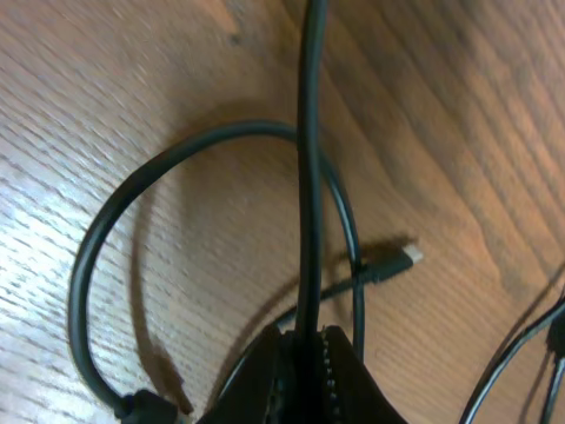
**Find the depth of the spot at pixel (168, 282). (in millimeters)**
139

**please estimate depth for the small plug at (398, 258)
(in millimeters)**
158

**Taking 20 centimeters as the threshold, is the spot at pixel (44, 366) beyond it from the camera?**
no

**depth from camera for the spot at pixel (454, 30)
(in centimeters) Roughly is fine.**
14

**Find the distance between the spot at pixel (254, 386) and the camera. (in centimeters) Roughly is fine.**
6

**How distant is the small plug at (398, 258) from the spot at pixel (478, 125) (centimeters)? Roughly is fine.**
7

